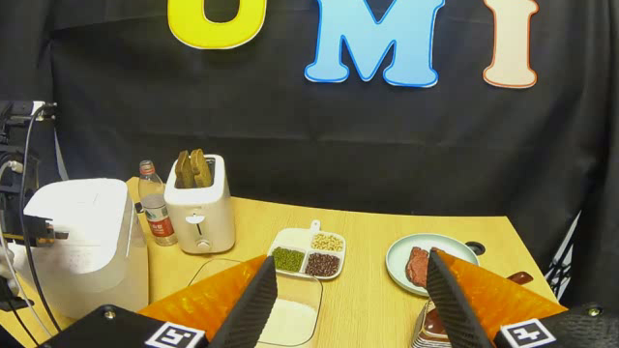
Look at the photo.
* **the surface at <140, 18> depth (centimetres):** 70.1
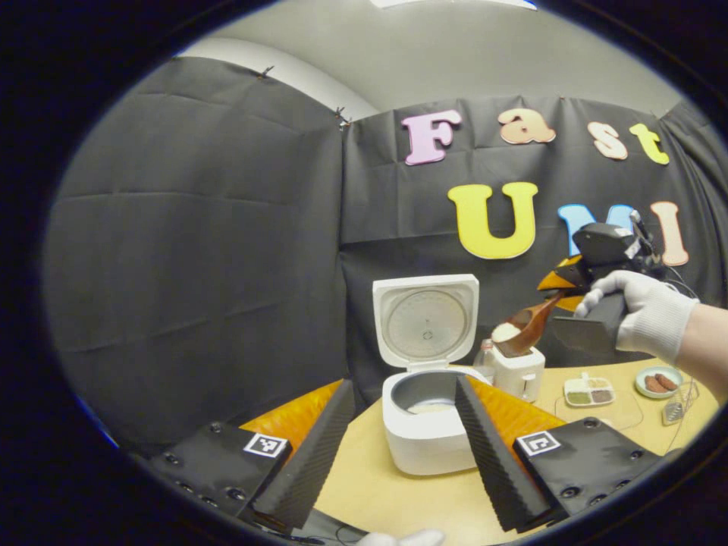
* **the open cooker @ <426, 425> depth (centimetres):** 32.1
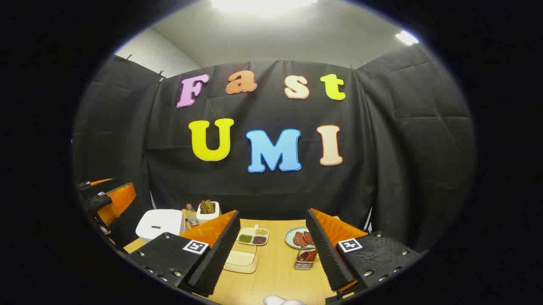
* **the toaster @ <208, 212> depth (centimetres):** 59.2
